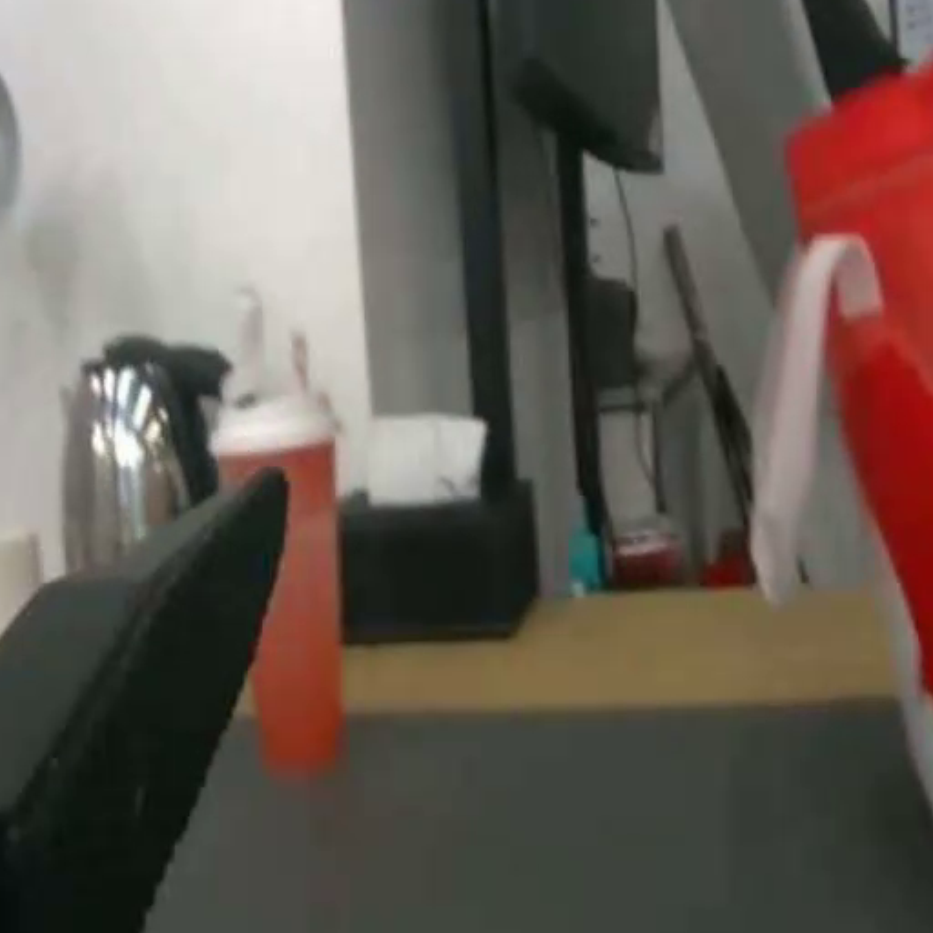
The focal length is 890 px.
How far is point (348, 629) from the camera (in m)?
0.847
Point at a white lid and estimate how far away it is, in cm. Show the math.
Position in the image: (287, 423)
Edges: (211, 438), (329, 414)
Size in pixels = √((329 − 211)² + (438 − 414)²) = 120 px
True size ≈ 7.8 cm
Distance = focal length × true size ÷ size in pixels = 890 × 7.8 ÷ 120 = 57.9 cm
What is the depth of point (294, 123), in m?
0.946
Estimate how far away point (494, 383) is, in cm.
104.4
